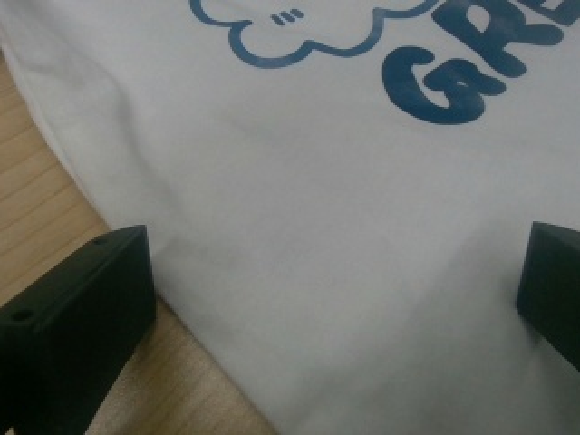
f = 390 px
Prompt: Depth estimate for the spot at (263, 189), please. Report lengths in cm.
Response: about 11.4 centimeters

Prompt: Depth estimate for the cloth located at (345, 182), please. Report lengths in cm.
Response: about 11.4 centimeters

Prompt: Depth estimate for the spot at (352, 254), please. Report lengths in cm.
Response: about 10.4 centimeters

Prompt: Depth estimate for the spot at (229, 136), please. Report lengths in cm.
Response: about 12.2 centimeters

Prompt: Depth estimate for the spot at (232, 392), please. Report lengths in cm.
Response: about 9.0 centimeters

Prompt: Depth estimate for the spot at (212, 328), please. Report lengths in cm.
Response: about 9.6 centimeters

